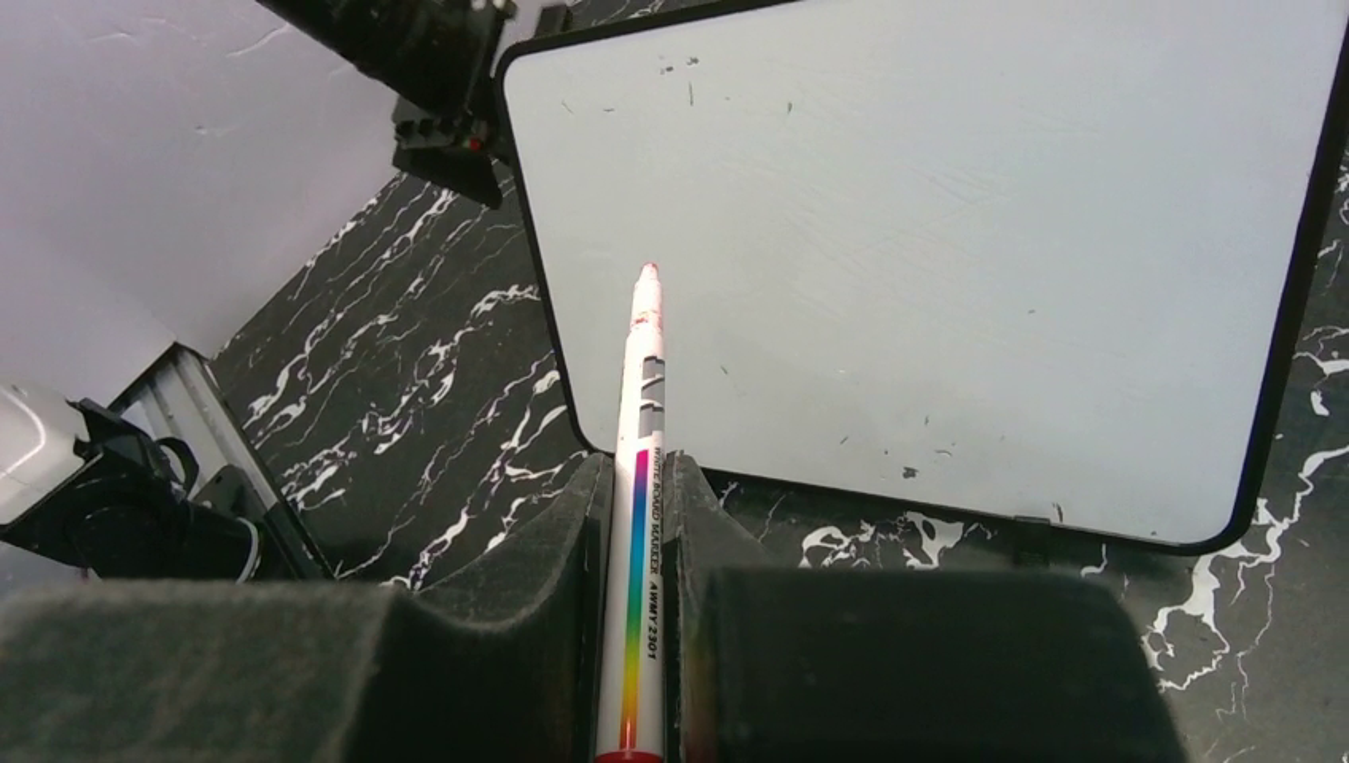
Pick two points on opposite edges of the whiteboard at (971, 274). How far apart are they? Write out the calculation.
Real size ≈ 28.7 cm
Opposite edges: (541, 274), (1295, 274)
Size in pixels = 1295 - 541 = 754 px
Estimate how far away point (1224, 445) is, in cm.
23.0
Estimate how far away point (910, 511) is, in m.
0.33
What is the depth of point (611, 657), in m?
0.10
